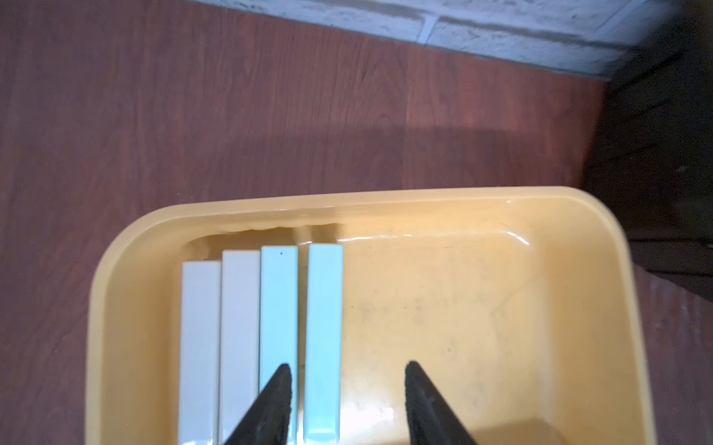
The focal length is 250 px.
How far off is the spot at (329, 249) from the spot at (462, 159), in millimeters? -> About 166 millimeters.
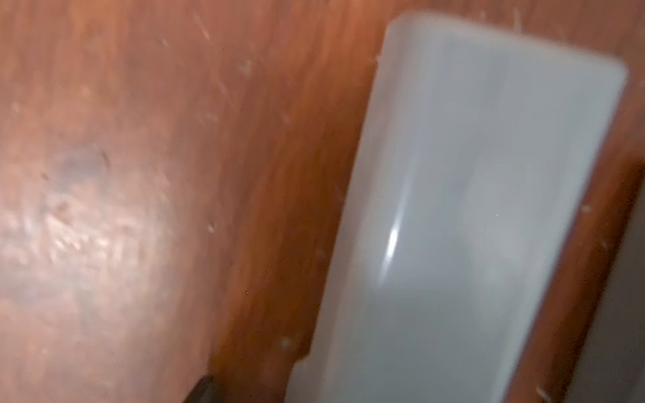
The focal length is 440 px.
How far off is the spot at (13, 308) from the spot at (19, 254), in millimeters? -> About 11 millimeters.
